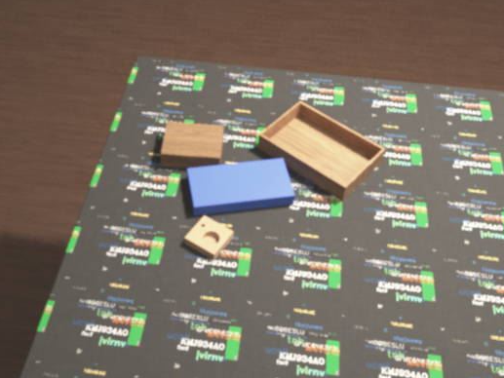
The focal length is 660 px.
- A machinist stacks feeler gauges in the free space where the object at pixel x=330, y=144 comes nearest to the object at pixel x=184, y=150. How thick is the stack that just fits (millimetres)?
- 69 mm.
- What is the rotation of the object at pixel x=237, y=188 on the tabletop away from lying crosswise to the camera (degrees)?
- 11 deg.
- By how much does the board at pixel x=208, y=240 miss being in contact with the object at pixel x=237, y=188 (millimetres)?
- 14 mm.
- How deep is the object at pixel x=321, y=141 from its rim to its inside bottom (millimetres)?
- 33 mm.
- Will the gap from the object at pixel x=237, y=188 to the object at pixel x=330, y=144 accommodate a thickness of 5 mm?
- Yes.
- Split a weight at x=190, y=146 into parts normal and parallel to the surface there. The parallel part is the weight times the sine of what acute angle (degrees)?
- 0 deg.
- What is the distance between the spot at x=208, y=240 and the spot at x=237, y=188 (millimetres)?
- 116 mm.
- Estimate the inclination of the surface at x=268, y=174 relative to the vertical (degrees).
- 90 deg.
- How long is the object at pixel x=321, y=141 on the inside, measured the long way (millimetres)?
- 192 mm.
